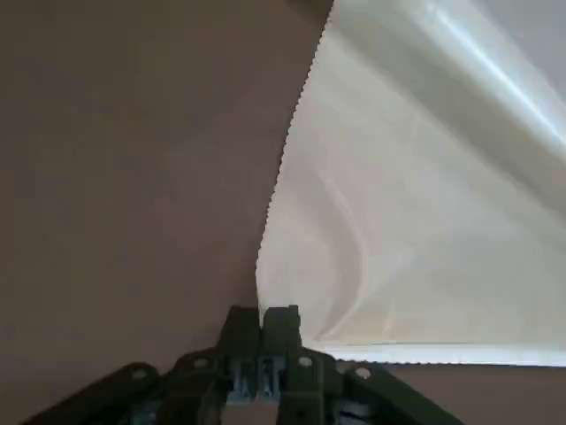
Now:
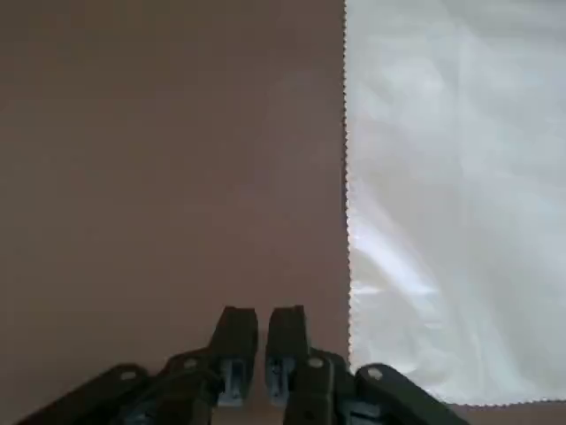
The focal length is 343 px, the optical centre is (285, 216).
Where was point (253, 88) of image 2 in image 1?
[119, 173]
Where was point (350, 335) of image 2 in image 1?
out of view
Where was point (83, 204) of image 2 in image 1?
out of view
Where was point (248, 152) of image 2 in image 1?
[104, 257]
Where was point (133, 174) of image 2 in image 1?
out of view
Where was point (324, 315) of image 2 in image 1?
out of view
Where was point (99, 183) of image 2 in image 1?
out of view
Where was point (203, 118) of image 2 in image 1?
[45, 208]
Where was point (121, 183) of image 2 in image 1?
out of view
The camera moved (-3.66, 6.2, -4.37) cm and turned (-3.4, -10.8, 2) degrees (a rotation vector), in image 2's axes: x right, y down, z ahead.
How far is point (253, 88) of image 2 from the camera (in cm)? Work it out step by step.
Same point in image 1: (119, 173)
Lens distortion: small
Corrected for the turn = (119, 173) rotated by (3.4, 10.8, -2) degrees = (190, 160)
Parallax in y = 160 - 88 = 72 px
Pixels from centre = 160 - 216 = -56 px
Depth = (focal length * move down - pixels from centre * move ahead) / parallax = (343 * 6.2 - (-56) * (-4.37)) / 72 = (2126.6 - 244.72) / 72 = 1881.88 / 72 = 26.1 cm
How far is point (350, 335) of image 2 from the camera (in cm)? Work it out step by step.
Same point in image 1: out of view, so can't triangulate
Depth by eye ≈ 24.1 cm
